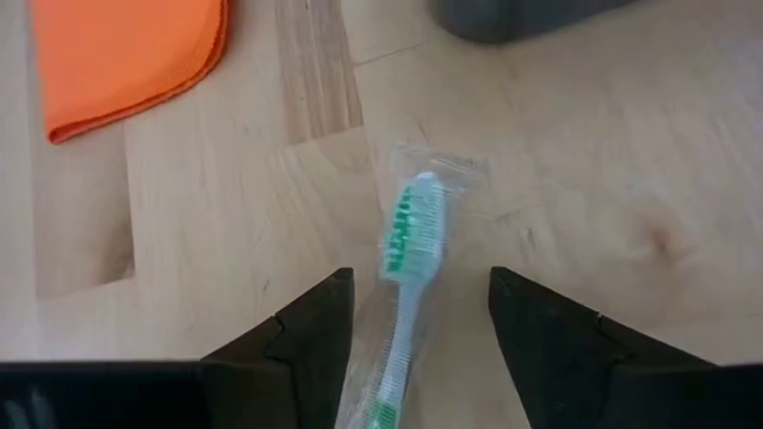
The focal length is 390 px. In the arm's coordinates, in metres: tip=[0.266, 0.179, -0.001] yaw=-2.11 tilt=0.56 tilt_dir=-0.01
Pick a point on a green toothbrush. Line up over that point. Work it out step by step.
Green toothbrush: pixel (405, 257)
Where the gripper would land: (420, 281)
Error right in the picture ≈ -0.004 m
Error up in the picture ≈ 0.007 m
Picture right, in the arm's axes = (cos(yaw), sin(yaw)) = (cos(-2.11), sin(-2.11)) = (-0.513, -0.858)
Picture up, in the arm's axes = (-sin(yaw), cos(yaw)) = (0.858, -0.513)
Move = error right × picture right + error up × picture up = -0.004 × (-0.513, -0.858) + 0.007 × (0.858, -0.513) = (0.008, 0.000) m
Target = tip + move = (0.266, 0.179) + (0.008, 0.000) = (0.274, 0.179) m
Length of the move = √(0.008² + 0.000²) = 0.008 m
Already lined up (within 0.02 m)? 0.008 < 0.02, so yes
